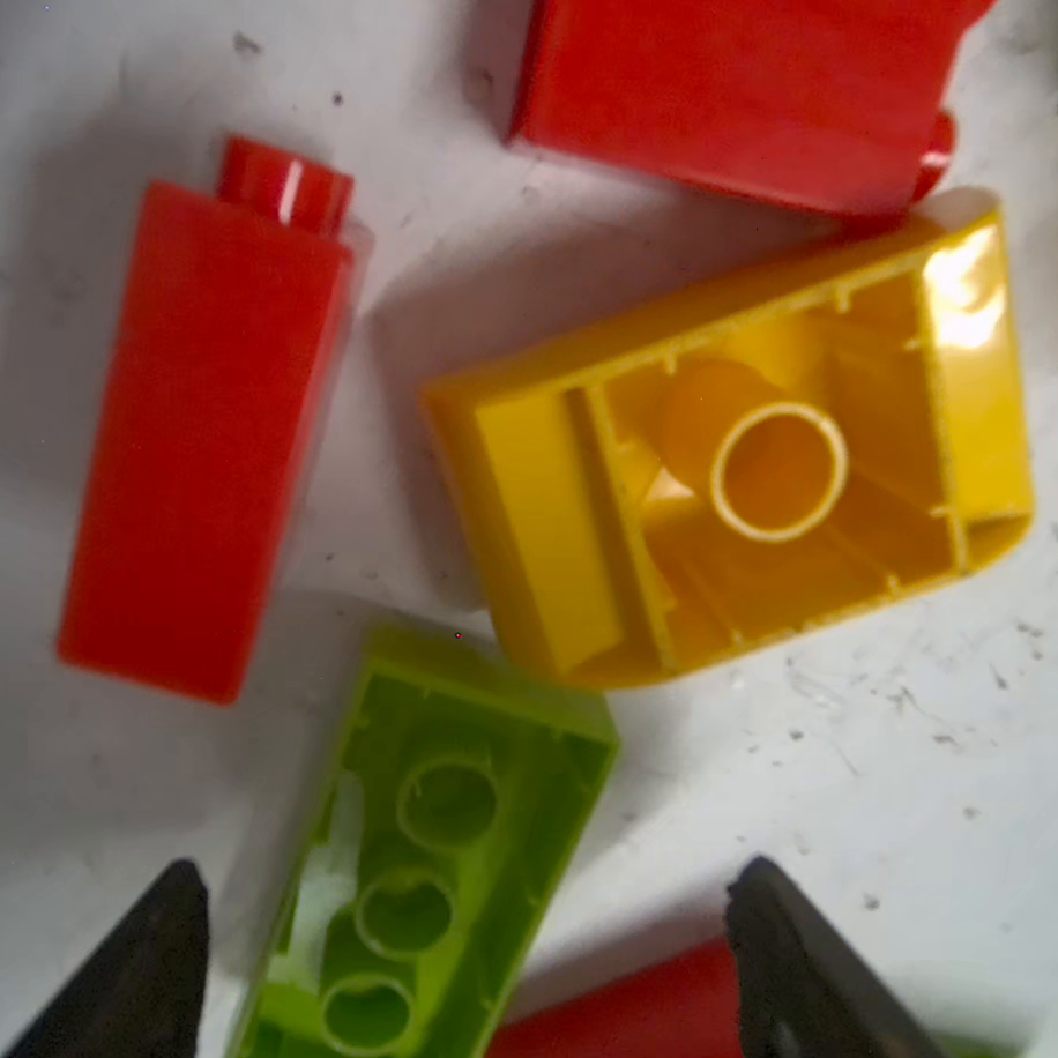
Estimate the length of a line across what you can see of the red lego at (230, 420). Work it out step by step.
Actual size ≈ 1.6 cm
Edges: (105, 391), (307, 439)
Size in pixels = √((307 - 105)² + (439 - 391)²) = 208 px
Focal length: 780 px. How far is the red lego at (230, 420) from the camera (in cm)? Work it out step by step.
Depth = focal length · actual size / size in pixels = 780 · 1.6 / 208 = 6.0 cm
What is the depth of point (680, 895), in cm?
11.6
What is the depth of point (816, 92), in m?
0.071
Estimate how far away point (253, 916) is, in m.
0.112
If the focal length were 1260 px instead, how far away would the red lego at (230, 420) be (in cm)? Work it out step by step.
Depth = focal length · actual size / size in pixels = 1260 · 1.6 / 208 = 9.7 cm
